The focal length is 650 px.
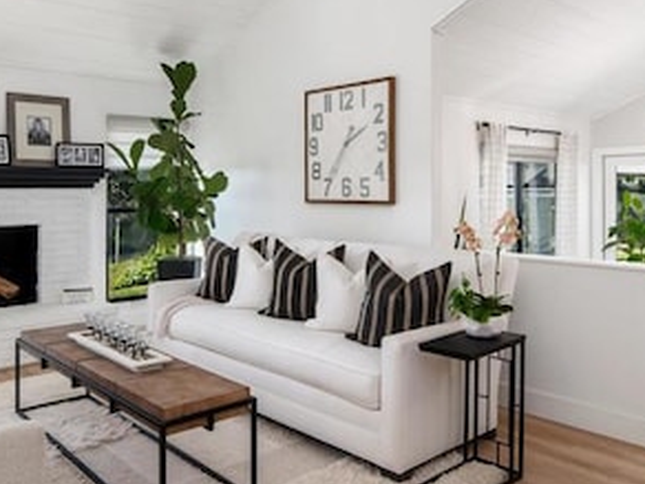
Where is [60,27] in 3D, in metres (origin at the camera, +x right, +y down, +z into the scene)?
(-1.98, -1.61, 4.76)

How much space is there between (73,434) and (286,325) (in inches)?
50.8

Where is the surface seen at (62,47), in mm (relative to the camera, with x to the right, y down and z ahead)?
(-2060, -1537, 5008)

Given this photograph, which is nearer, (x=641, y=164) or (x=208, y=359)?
(x=208, y=359)

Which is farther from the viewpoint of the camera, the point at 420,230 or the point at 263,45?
the point at 263,45

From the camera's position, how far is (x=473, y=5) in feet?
13.0

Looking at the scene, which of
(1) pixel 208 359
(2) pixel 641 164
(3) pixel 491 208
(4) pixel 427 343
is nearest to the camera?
(4) pixel 427 343

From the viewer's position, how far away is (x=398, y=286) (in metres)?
3.30

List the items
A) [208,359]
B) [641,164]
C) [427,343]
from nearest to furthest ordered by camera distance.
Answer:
1. [427,343]
2. [208,359]
3. [641,164]

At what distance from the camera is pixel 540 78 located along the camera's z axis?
5.09 meters

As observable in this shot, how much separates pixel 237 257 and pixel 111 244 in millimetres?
1749

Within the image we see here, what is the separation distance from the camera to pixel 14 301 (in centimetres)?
524

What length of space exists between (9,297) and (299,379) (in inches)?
121

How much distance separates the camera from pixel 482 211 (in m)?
4.89

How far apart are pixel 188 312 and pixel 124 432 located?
100 centimetres

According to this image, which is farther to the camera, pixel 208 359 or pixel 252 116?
pixel 252 116

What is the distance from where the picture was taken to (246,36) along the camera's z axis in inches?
214

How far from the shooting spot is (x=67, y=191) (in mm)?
5416

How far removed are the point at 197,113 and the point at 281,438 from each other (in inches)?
129

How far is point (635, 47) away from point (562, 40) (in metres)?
0.88

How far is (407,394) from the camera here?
2.95 metres

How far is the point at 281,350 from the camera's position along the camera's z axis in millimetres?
3464

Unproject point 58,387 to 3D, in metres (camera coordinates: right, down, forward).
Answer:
(-1.74, 0.96, 4.20)
